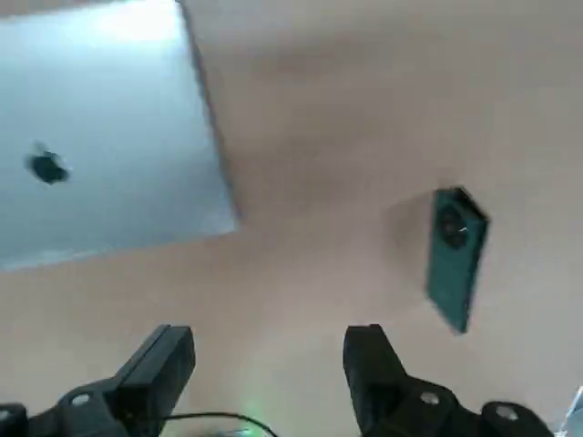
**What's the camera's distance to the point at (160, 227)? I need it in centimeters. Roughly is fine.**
~36 cm

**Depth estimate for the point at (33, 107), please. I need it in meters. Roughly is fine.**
~0.29 m

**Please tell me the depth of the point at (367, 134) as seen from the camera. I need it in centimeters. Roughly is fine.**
~34 cm

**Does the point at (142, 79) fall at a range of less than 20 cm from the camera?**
no

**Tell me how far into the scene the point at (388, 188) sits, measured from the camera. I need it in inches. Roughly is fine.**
~15 in

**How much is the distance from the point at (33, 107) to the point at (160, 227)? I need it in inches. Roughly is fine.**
~6 in

